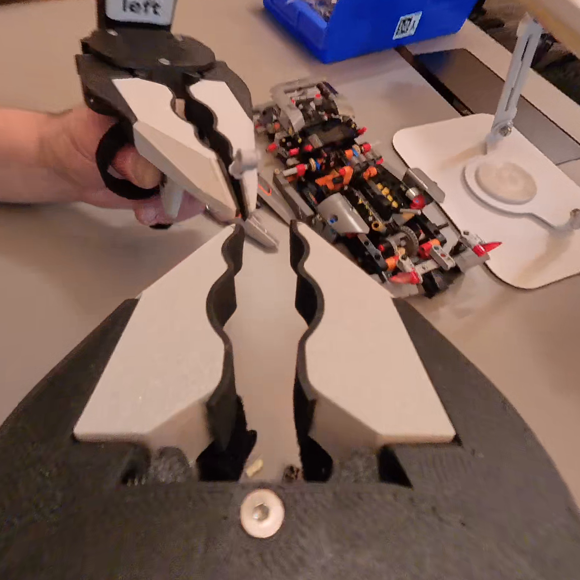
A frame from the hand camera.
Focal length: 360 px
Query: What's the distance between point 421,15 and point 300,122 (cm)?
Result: Roughly 33.1 centimetres.
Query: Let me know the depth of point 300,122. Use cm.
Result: Approximately 34.8 centimetres.
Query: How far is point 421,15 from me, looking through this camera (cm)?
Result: Approximately 50.5 centimetres.
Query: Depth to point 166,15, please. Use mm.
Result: Point 166,15 sits about 211 millimetres away.
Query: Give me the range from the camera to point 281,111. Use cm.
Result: Point 281,111 sits about 35.4 centimetres away.
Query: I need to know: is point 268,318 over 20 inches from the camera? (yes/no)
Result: no
